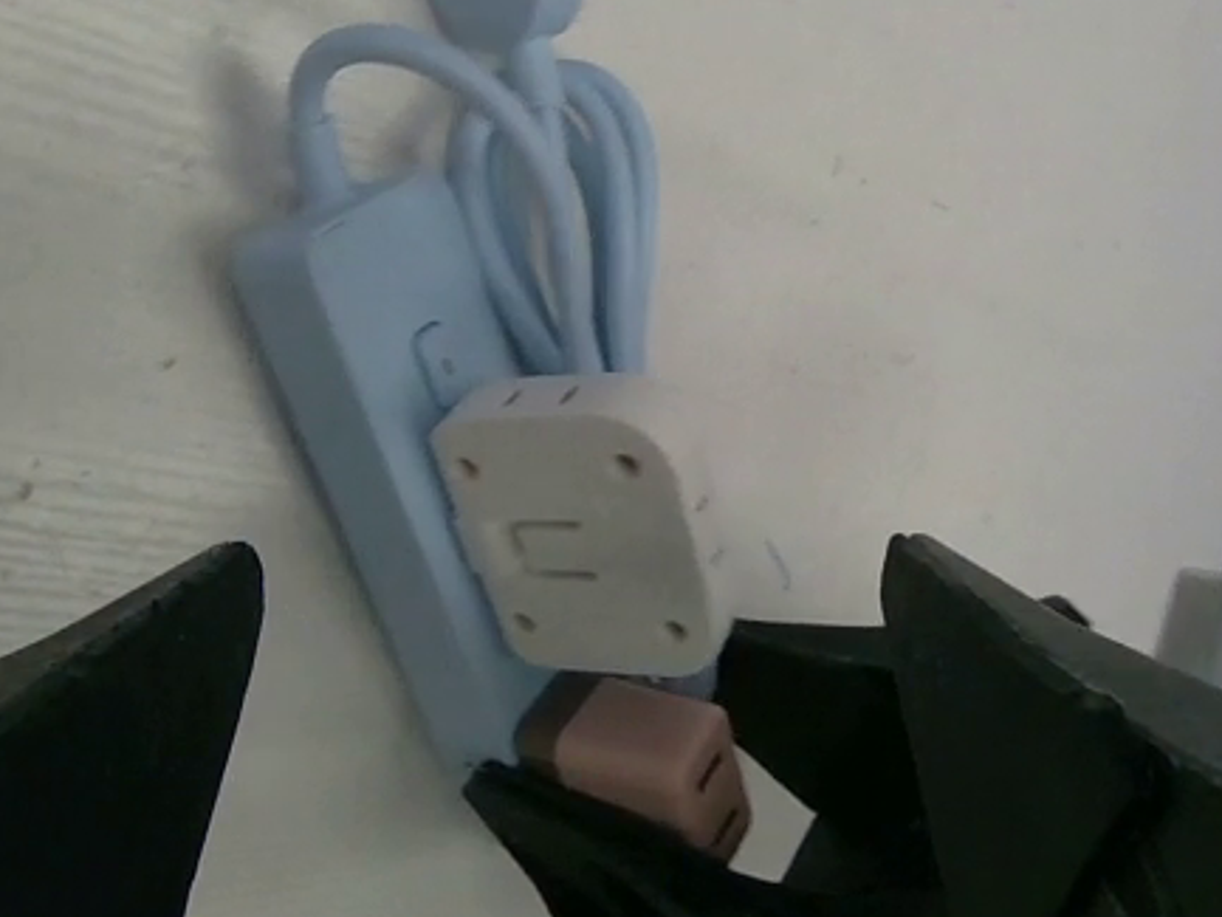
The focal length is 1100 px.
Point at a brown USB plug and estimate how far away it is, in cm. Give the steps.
Position in the image: (650, 751)
Edge pixels: (539, 698), (746, 795)
Size in the image = √((746 - 539)² + (795 - 698)²) = 229 px
Real size ≈ 5.2 cm
Distance from the camera = focal length × real size / size in the image = 1100 × 5.2 / 229 = 25.0 cm
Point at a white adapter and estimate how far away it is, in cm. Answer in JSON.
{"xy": [579, 486], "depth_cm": 21.4}
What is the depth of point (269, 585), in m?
0.25
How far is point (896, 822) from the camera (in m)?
0.26
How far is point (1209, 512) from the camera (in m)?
0.64
